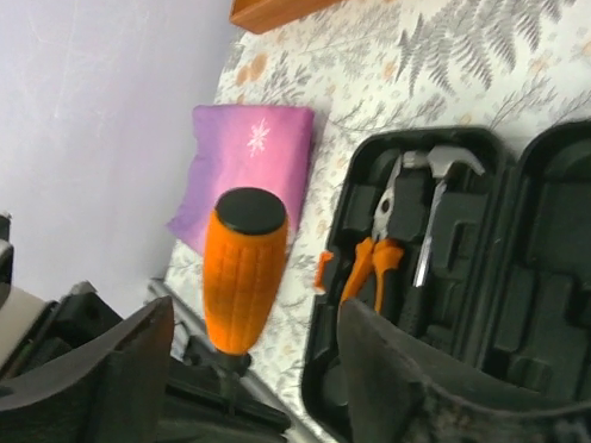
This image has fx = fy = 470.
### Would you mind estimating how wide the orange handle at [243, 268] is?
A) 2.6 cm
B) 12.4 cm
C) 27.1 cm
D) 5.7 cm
A

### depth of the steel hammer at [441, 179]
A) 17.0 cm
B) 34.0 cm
B

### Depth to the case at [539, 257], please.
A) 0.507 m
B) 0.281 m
B

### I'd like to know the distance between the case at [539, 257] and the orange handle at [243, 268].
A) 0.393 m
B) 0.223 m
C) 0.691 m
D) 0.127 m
B

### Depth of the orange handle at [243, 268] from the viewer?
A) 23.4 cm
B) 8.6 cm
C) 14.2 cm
C

